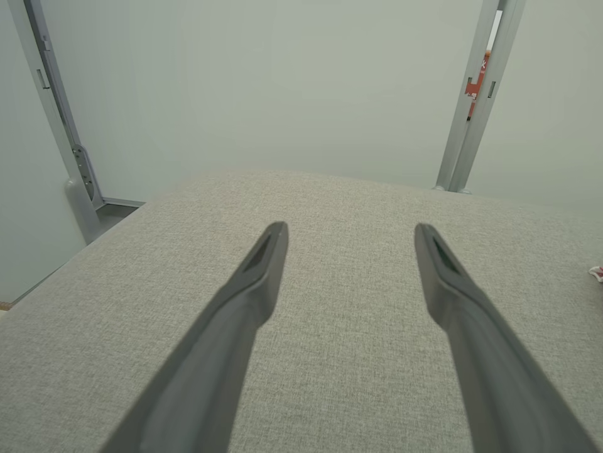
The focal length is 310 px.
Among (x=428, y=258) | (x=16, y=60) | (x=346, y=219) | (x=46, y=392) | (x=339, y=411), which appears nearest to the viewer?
(x=428, y=258)

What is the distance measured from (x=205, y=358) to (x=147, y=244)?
306 mm

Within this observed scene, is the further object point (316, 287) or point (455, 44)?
point (455, 44)

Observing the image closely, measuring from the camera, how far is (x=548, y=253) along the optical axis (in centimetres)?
30.0

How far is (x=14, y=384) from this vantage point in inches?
8.55

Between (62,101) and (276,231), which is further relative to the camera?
(62,101)

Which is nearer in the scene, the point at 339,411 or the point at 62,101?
the point at 339,411

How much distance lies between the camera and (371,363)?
0.693ft

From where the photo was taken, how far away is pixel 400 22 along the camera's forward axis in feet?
1.91

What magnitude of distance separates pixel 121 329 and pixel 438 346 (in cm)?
23.7

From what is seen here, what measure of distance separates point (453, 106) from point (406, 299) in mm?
568

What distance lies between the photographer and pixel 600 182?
25.15 inches

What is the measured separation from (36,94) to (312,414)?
0.75 m

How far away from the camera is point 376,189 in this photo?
1.409 feet

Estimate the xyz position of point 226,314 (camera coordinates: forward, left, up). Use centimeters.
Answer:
(7.3, 1.7, -2.0)

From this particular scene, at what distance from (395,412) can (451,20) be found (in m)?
0.69

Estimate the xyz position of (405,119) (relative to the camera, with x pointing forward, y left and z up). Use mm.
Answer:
(680, -243, 251)

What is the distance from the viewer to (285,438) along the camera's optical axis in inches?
7.15

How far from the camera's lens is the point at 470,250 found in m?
0.30

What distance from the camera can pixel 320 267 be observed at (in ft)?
0.95

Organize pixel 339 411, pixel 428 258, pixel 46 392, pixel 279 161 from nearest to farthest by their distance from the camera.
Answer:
pixel 428 258, pixel 339 411, pixel 46 392, pixel 279 161

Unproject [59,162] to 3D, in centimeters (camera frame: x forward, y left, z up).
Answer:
(68.6, 50.2, 13.5)

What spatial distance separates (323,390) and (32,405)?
18.1 centimetres
